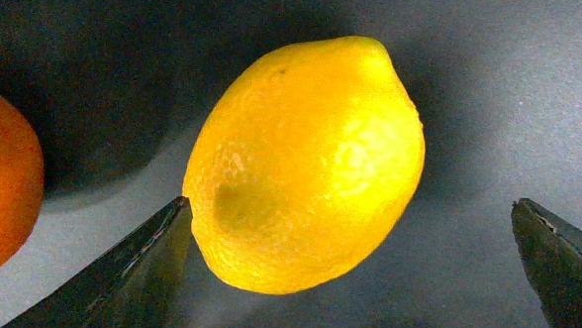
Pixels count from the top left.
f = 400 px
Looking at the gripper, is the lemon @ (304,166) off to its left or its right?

Left, I think.

